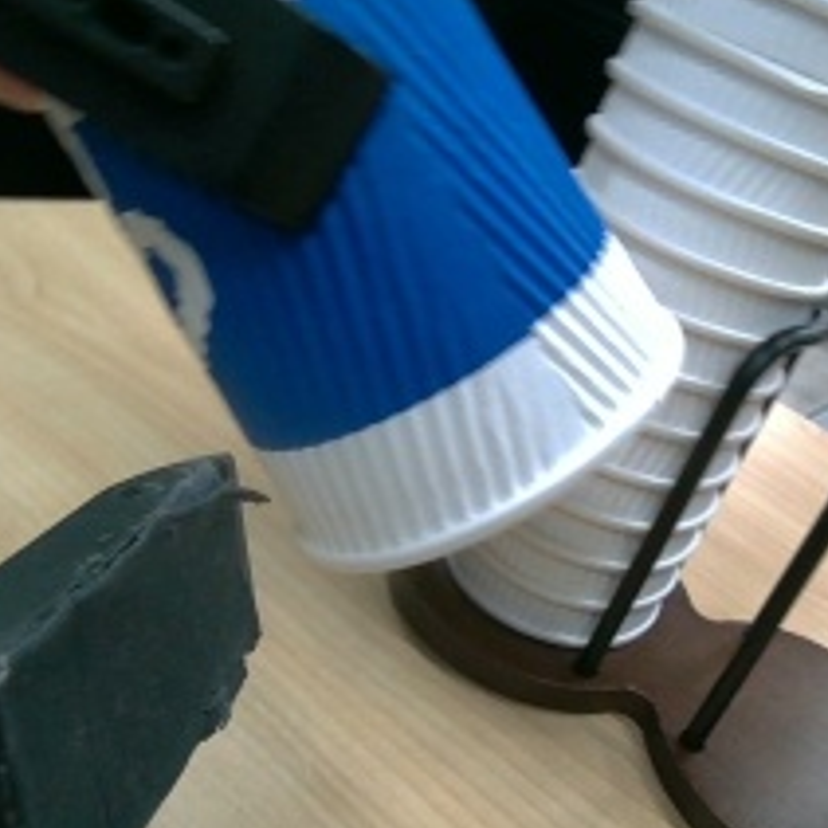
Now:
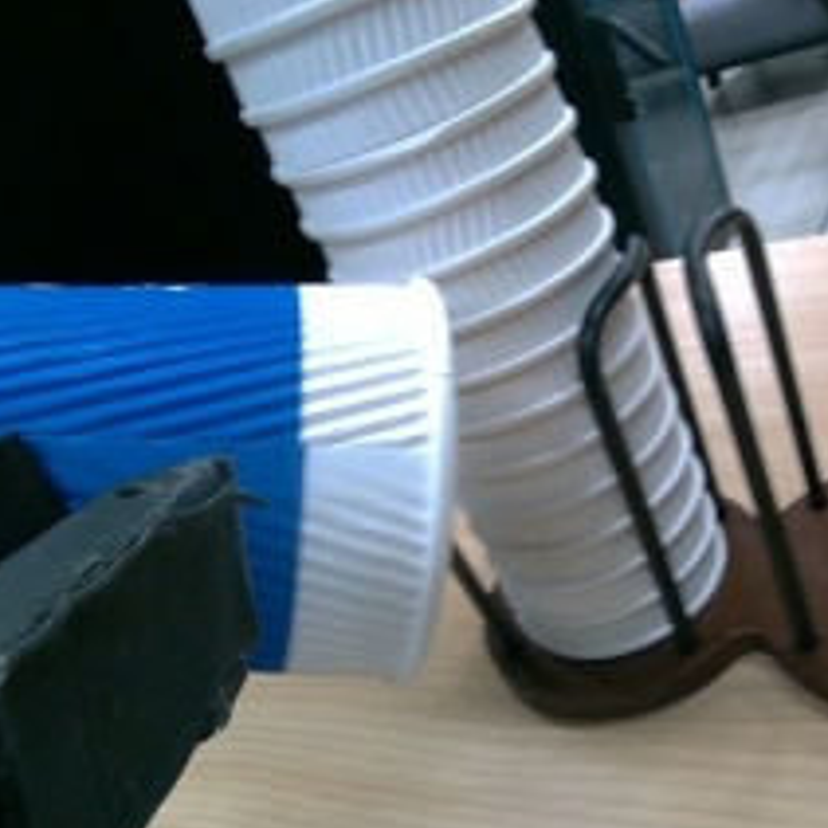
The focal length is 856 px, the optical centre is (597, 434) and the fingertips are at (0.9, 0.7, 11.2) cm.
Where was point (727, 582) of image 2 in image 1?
[642, 641]
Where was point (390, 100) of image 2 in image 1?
[815, 34]
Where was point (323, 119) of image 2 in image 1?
out of view
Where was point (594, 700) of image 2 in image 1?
[474, 652]
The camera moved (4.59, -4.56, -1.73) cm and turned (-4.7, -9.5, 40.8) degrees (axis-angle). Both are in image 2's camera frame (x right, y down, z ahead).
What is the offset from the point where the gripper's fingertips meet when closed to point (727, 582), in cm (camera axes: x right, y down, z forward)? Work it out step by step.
Same point in image 1: (642, 641)
Lens distortion: small
With the camera's turn undone = (642, 641) rotated by (4.7, 9.5, -40.8) degrees = (878, 449)
Disparity in x = 878 - 727 = 151 px
Pixels from centre = 878 - 597 = 281 px
Depth = (focal length * move right - pixels from centre * move ahead) / disparity = (856 * 4.59 - 281 * (-1.73)) / 151 = (3929.04 - (-486.13)) / 151 = 4415.17 / 151 = 29.2 cm
Right of the camera = (x - centre x) * depth / focal length = (727 - 597) * 29.2 / 856 = 4.4 cm
Down from the camera = (y - centre y) * depth / focal length = (582 - 434) * 29.2 / 856 = 5.0 cm
Offset = (right, down, depth) - fingertips = (4.4, 5.0, 29.2) - (0.9, 0.7, 11.2) = (3.5, 4.3, 18.0) cm
Between the fingers? no
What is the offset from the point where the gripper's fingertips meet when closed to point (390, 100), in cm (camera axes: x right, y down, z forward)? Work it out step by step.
Same point in image 1: (815, 34)
Lens distortion: small
With the camera's turn undone = (815, 34) rotated by (4.7, 9.5, -40.8) degrees = (603, -162)
Disparity in y = -162 - 100 = -262 px
Pixels from centre = -162 - 434 = -596 px
Depth = (focal length * move down - pixels from centre * move ahead) / disparity = (856 * (-4.56) - (-596) * (-1.73)) / (-262) = (-3903.36 - 1031.08) / (-262) = -4934.44 / (-262) = 18.8 cm
Right of the camera = (x - centre x) * depth / focal length = (390 - 597) * 18.8 / 856 = -4.5 cm
Down from the camera = (y - centre y) * depth / focal length = (100 - 434) * 18.8 / 856 = -7.3 cm
Offset = (right, down, depth) - fingertips = (-4.5, -7.3, 18.8) - (0.9, 0.7, 11.2) = (-5.4, -8.0, 7.6) cm
Between the fingers? no
